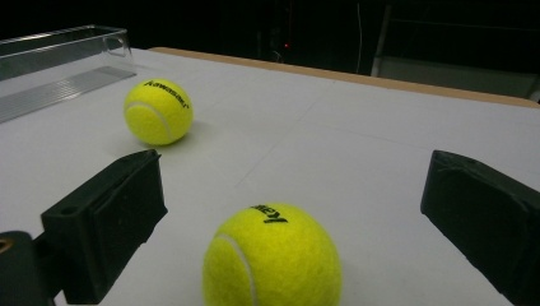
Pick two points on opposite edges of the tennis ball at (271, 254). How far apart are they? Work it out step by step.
Actual size ≈ 5.8 cm
Endpoints: (205, 254), (338, 254)
Size in pixels = 338 - 205 = 133 px
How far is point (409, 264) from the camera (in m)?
0.17
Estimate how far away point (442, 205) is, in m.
0.08
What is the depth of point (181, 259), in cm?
17.7
